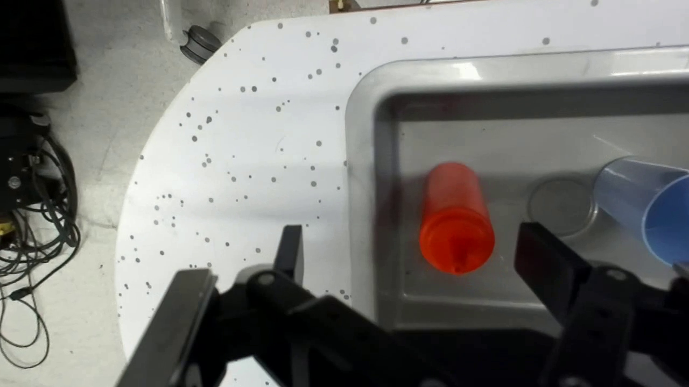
* **distant one of pixel [37, 317], pixel [344, 293]:** pixel [37, 317]
* **distance from pixel [344, 293] to pixel [37, 317] (cm):** 123.1
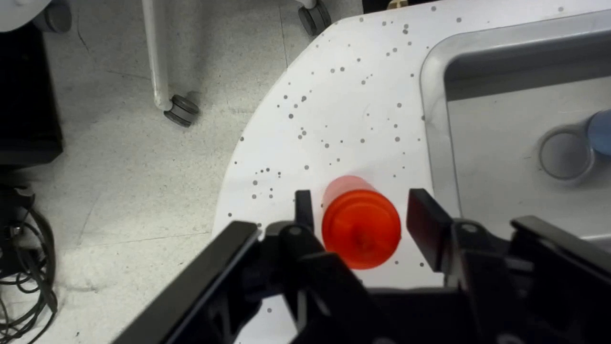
* **distant one of pixel [538, 144], pixel [72, 120]:** pixel [72, 120]
* **distance from pixel [79, 34] to pixel [176, 283] (cm):** 96.8
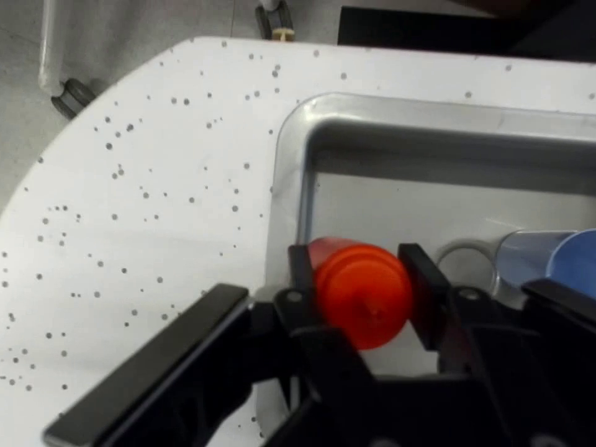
* **distant one of pixel [480, 280], pixel [536, 360]:** pixel [480, 280]
* **distance from pixel [480, 280] to pixel [339, 179] (cm):** 11.3
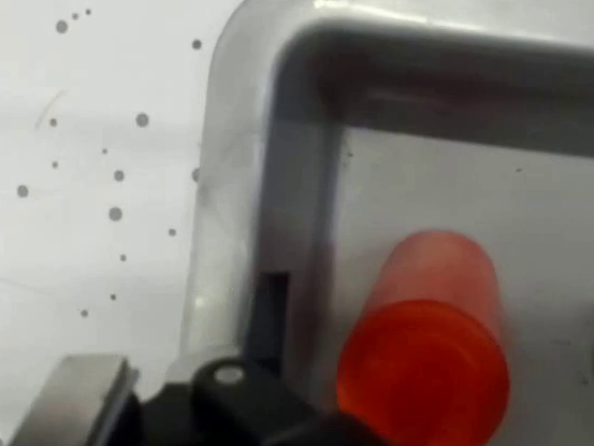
* **distant one of pixel [230, 260], pixel [591, 188]:** pixel [591, 188]
* **distance from pixel [19, 197] to pixel [107, 120] (cm):** 2.8
